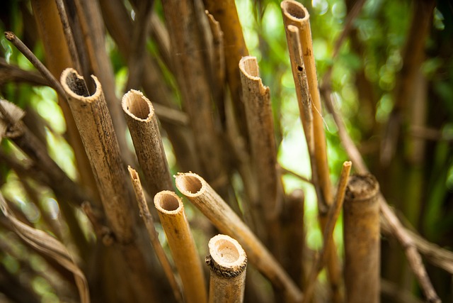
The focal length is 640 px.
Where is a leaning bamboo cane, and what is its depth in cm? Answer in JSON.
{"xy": [262, 147], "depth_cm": 67.7}
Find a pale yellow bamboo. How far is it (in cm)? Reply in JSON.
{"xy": [147, 140], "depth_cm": 57.0}
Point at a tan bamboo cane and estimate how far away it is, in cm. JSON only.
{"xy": [311, 120], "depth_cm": 61.4}
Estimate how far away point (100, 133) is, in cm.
56.8
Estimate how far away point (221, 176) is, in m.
0.833
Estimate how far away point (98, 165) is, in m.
0.593
